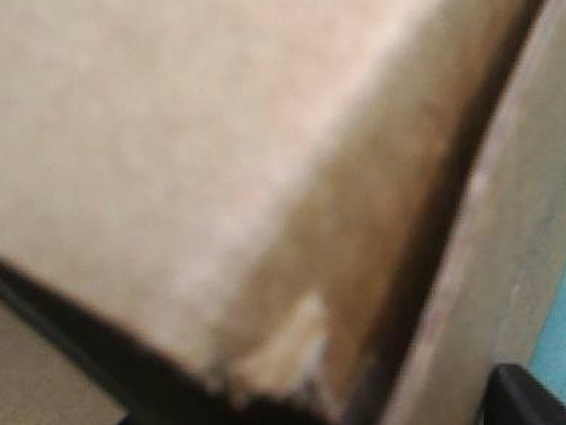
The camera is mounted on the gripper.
distant one of point (559, 293), point (502, 421): point (559, 293)
distance camera to point (497, 396): 10.7 centimetres
point (490, 402) depth: 11.1 centimetres
distance point (490, 402) to point (559, 293): 13.1 centimetres
distance between point (502, 421) and point (497, 396): 0.4 centimetres
